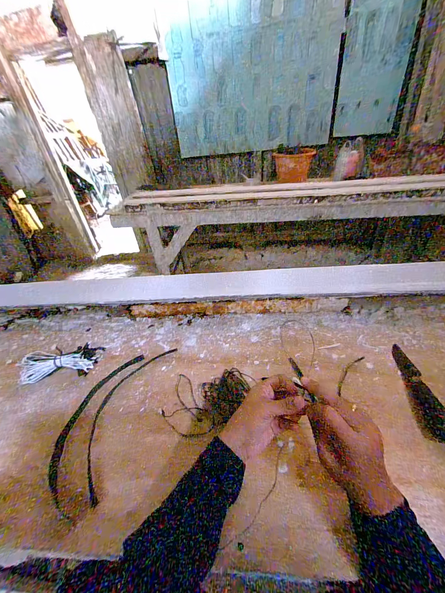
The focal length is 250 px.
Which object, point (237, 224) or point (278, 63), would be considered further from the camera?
point (278, 63)

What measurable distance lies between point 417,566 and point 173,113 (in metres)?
2.59

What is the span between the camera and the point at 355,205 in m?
1.29

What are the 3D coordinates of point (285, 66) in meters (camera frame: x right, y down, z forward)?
(0.453, -1.658, 1.795)

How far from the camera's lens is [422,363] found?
491 mm

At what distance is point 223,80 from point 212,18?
1.079 ft

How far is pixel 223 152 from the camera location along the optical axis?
7.087 ft

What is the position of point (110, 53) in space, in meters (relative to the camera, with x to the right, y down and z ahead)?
(-0.730, -1.583, 1.626)

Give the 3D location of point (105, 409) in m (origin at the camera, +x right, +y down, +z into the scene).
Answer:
(-0.216, 0.209, 0.460)

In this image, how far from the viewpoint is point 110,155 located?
2325 millimetres

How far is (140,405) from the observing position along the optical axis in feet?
1.52

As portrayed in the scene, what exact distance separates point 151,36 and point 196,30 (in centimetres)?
31.5

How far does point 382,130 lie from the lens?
71.87 inches

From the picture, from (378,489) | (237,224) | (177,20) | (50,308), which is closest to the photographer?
(378,489)

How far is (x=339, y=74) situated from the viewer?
5.735 feet

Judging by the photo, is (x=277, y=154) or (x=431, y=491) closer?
(x=431, y=491)

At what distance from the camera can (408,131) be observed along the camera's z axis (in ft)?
5.52

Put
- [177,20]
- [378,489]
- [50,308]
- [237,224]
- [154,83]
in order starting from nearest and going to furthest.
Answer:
1. [378,489]
2. [50,308]
3. [237,224]
4. [177,20]
5. [154,83]

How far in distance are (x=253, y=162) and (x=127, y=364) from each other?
83.38 inches

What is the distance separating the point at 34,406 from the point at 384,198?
5.187 feet

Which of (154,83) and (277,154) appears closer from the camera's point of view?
(277,154)

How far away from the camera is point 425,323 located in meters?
0.57

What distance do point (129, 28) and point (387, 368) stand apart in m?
2.48
